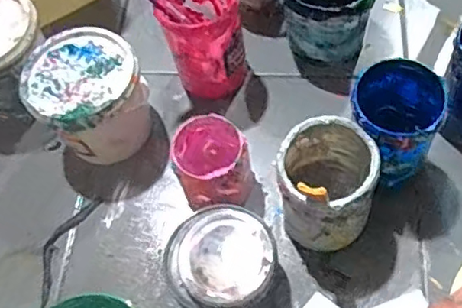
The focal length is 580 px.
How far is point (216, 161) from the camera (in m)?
0.63
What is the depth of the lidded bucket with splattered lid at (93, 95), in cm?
69.6
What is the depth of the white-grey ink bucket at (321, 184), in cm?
63.2
